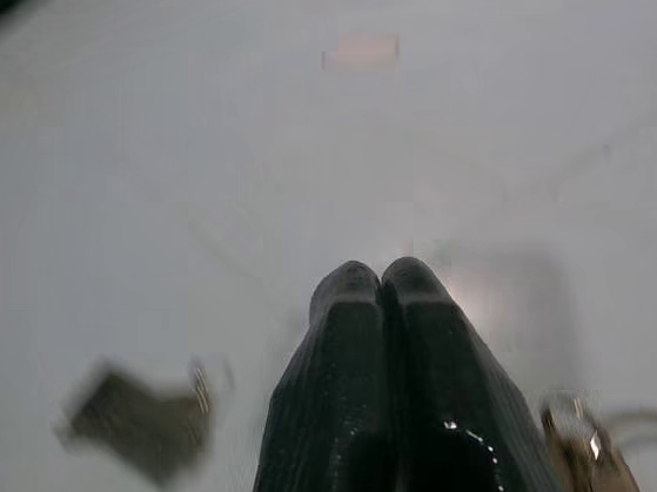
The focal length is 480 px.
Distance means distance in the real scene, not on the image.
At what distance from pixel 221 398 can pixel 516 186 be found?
0.14 metres

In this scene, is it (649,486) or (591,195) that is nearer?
(649,486)

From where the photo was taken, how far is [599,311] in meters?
0.14

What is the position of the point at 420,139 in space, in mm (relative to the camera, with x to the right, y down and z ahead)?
(44, -51, 226)

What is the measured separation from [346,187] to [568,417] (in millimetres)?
126

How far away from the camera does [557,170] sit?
0.19m

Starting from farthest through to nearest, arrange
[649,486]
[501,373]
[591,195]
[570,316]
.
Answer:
1. [591,195]
2. [570,316]
3. [649,486]
4. [501,373]

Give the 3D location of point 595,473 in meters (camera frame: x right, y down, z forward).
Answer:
(0.064, 0.055, 0.111)

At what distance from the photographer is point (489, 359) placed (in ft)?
0.22

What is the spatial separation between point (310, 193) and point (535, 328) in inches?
4.33

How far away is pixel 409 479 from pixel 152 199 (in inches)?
7.85

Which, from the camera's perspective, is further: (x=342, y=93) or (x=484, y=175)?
(x=342, y=93)

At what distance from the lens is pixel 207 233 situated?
205 millimetres

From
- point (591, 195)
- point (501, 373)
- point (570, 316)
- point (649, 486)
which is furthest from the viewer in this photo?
point (591, 195)

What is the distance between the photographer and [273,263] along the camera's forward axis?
0.18 m

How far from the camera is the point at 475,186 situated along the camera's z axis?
0.20 metres

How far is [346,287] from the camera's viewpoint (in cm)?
8.0

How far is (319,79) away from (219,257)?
0.478 feet

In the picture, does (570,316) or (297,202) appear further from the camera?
(297,202)

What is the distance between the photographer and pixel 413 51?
11.39 inches

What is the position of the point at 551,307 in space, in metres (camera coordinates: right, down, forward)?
(0.070, 0.019, 0.147)

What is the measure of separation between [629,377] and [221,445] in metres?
0.12

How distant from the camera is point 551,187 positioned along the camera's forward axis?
18.7cm
